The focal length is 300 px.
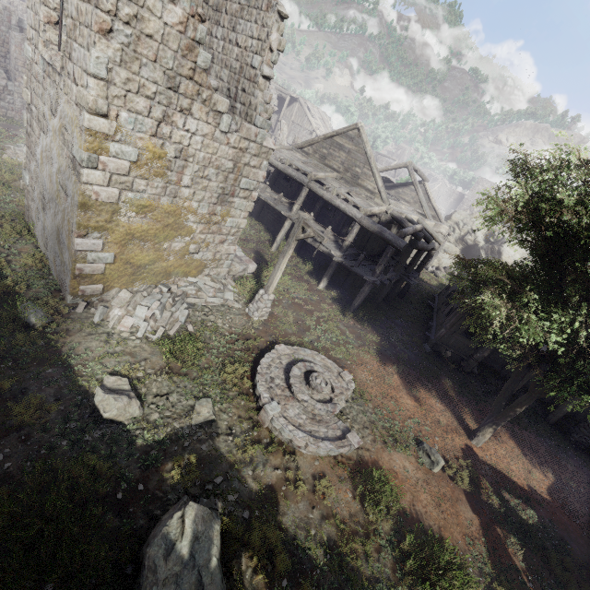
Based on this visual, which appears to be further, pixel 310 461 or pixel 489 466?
pixel 489 466

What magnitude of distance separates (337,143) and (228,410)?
690 inches

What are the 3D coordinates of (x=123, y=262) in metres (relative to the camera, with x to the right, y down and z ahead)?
(-5.77, -1.11, 9.96)

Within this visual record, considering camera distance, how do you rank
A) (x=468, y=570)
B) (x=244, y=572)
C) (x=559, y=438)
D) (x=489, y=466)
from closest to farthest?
1. (x=244, y=572)
2. (x=468, y=570)
3. (x=489, y=466)
4. (x=559, y=438)

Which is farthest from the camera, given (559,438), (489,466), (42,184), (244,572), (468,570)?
(559,438)

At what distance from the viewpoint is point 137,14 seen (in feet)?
21.2

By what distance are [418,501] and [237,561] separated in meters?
5.47

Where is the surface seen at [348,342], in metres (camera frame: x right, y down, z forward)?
(2.53, 2.26, 14.05)

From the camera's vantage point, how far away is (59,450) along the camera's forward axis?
624 centimetres

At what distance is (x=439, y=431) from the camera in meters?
11.4

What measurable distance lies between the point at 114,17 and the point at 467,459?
16.2 m

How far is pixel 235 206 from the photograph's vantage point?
1159 cm

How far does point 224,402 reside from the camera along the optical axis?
8742 millimetres

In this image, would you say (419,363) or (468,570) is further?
(419,363)

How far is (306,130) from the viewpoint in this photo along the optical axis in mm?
42531

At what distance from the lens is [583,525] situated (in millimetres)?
10289

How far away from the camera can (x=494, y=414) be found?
11297 mm

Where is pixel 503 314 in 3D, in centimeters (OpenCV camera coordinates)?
(572, 54, 808)

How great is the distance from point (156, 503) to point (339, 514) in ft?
14.3

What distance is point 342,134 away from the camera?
18.8 m

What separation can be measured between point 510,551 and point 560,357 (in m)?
5.77

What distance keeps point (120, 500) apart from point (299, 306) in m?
10.6

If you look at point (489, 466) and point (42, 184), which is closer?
point (42, 184)
